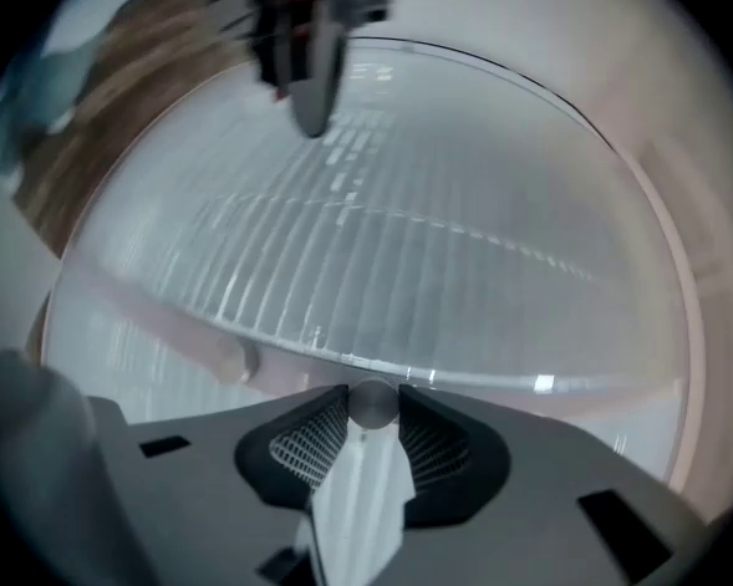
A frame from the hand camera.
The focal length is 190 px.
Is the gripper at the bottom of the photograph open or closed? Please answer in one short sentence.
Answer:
The gripper is mostly closed, with only a narrow gap between its fingertips.
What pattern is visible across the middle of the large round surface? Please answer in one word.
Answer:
Stripes
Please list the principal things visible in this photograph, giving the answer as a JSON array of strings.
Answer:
["grey and black gripper", "large round translucent surface", "small round grey piece", "pale knob-like piece", "blurred dark object at the top", "brown surface"]
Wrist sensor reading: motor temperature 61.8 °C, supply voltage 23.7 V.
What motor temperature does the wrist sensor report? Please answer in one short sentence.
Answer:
The reported motor temperature is 61.8 °C.
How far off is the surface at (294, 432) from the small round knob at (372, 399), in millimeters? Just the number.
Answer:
67
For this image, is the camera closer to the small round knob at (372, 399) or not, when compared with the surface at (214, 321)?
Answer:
yes
